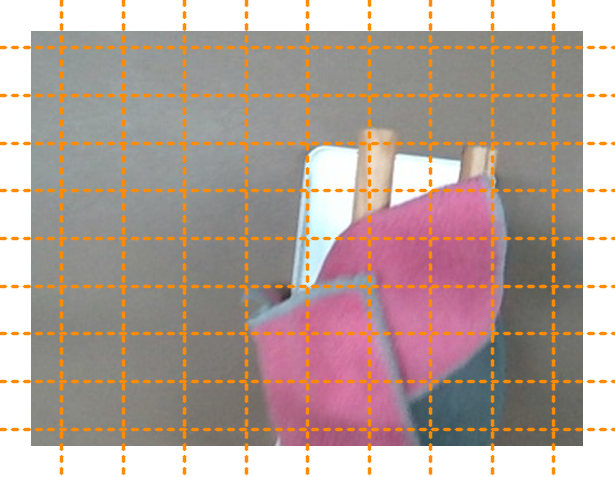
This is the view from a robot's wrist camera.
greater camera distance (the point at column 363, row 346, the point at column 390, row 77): the point at column 390, row 77
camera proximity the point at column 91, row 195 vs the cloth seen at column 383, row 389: the cloth seen at column 383, row 389
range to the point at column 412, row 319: 249mm
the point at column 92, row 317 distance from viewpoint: 392mm
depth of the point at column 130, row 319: 391mm
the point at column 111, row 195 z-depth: 387mm
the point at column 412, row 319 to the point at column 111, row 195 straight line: 213mm
